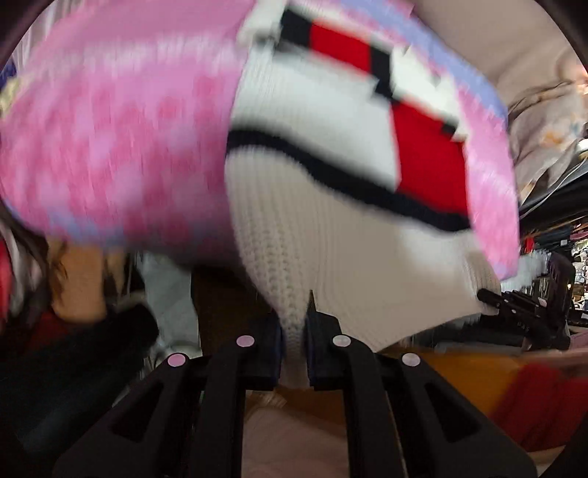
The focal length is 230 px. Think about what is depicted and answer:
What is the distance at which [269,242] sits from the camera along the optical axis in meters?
0.105

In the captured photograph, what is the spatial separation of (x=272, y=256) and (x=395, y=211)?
0.443 ft

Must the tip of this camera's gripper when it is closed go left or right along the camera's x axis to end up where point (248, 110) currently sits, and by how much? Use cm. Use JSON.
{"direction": "left", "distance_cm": 3.2}

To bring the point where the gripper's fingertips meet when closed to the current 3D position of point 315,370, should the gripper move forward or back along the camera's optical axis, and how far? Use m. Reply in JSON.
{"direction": "back", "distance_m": 0.069}

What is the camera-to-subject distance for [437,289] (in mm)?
183

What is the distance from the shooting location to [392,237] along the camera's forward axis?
17.6 centimetres

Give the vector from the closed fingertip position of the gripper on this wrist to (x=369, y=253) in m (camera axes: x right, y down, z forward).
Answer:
(0.056, -0.025, 0.031)

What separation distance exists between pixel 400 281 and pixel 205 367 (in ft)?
0.512

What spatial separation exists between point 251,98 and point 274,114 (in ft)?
0.076

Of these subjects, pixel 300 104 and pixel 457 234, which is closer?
pixel 300 104

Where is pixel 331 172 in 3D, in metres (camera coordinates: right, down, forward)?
(0.028, -0.051, 0.163)

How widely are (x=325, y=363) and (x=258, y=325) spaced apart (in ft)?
0.104

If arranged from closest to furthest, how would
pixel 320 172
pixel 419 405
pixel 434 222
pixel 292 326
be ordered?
pixel 419 405 < pixel 292 326 < pixel 320 172 < pixel 434 222

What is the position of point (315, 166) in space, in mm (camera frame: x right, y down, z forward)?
(16, -53, 155)

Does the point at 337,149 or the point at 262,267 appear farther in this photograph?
the point at 337,149

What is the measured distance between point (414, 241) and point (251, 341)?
173 millimetres

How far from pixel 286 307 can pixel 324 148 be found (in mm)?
124

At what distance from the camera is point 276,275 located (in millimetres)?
99

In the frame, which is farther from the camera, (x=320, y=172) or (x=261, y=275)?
(x=320, y=172)

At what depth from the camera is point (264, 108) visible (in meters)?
0.146

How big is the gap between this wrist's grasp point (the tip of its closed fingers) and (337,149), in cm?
12.1

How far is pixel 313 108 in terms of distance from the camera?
0.545ft

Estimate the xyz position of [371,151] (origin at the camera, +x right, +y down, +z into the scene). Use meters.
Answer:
(0.070, -0.080, 0.185)

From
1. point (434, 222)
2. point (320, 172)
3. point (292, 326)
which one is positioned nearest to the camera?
point (292, 326)

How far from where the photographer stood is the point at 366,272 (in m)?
0.155

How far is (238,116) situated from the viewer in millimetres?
136

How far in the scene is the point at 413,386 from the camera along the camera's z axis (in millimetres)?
47
